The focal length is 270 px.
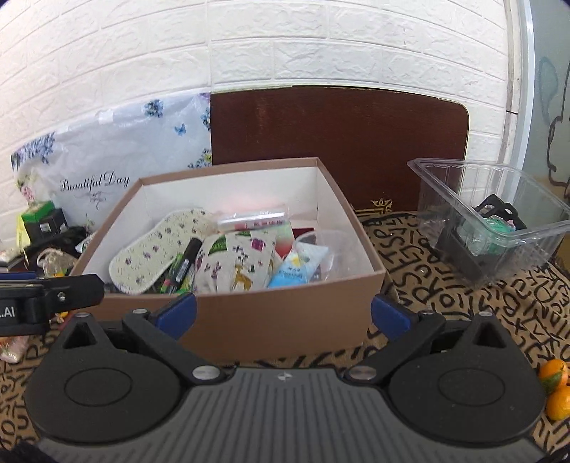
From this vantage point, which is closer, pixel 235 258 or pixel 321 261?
pixel 235 258

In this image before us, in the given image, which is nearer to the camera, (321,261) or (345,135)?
(321,261)

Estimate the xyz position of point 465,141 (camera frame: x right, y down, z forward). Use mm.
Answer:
(367, -190, 436)

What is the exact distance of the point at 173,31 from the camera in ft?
1.026

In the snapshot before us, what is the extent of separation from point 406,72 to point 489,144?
313 mm

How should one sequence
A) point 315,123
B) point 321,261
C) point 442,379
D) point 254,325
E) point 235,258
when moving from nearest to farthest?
1. point 442,379
2. point 254,325
3. point 235,258
4. point 321,261
5. point 315,123

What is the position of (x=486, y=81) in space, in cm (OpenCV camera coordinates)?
(46.6, -35.7, 41.3)

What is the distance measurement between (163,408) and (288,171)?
0.405 meters

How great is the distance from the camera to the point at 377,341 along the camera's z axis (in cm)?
26.9

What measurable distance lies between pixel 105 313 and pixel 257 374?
21.3 cm

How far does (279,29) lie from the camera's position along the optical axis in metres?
0.342

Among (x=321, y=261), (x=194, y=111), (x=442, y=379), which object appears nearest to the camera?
(x=442, y=379)

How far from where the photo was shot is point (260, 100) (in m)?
0.374

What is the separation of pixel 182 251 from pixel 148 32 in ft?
1.232

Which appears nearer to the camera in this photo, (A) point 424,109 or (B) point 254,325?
(B) point 254,325

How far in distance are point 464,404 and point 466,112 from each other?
1.844 feet

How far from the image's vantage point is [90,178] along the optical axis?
15.18 inches

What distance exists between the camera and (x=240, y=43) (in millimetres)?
347

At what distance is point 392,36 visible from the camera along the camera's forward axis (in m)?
0.361

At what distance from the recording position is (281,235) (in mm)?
365

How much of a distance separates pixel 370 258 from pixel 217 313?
0.456 feet

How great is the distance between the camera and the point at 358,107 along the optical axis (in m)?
0.394

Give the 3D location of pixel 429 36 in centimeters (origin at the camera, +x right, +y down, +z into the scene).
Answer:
(28.2, -39.2, 36.0)
